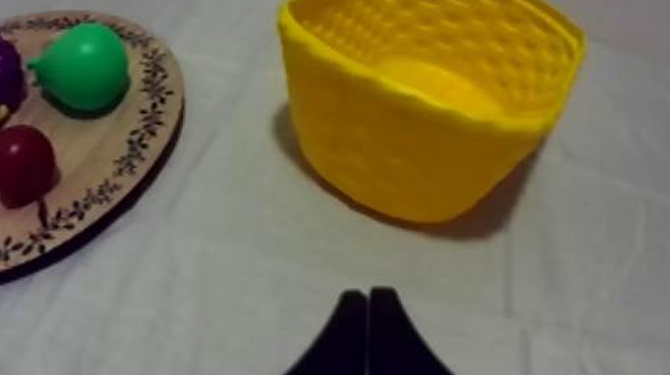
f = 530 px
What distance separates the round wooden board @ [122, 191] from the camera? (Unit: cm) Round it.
It's 31 centimetres away.
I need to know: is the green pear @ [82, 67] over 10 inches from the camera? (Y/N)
Y
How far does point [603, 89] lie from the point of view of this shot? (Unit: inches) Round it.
20 inches.
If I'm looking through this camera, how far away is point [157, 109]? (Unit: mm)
Its depth is about 361 millimetres.
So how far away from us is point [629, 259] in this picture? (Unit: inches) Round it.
It's 13 inches away.
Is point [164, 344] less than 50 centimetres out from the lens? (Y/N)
Y
